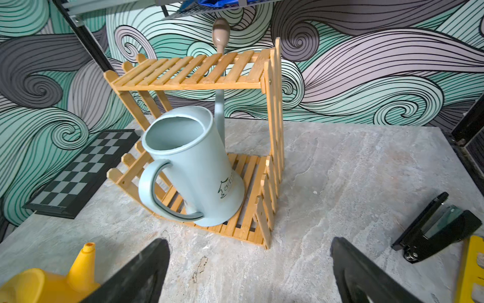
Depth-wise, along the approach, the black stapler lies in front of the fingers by 15.1 centimetres.
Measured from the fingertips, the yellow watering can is 40.9 centimetres away.
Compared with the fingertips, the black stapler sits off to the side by 33.9 centimetres to the right.
